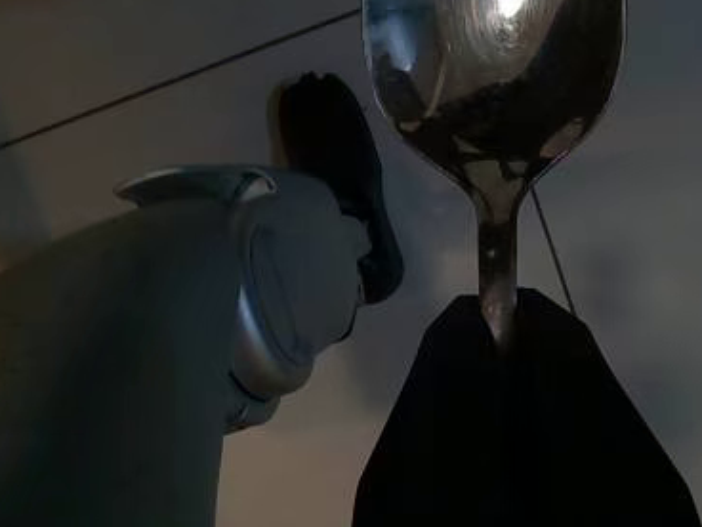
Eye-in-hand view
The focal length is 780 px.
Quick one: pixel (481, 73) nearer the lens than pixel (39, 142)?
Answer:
Yes
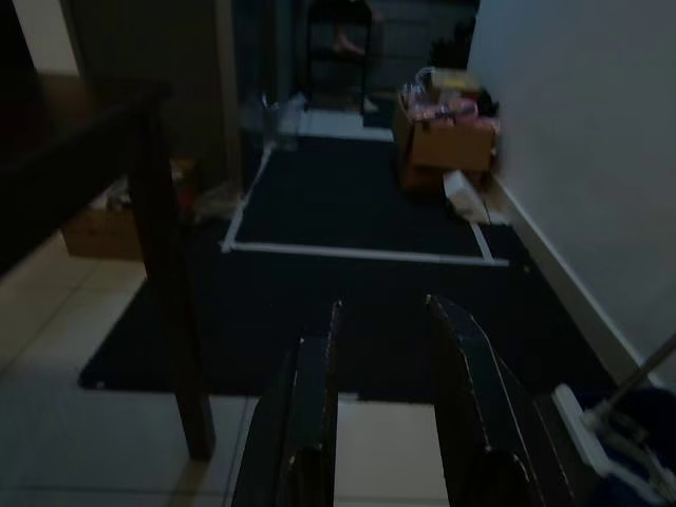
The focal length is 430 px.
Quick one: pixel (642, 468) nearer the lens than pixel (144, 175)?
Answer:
No
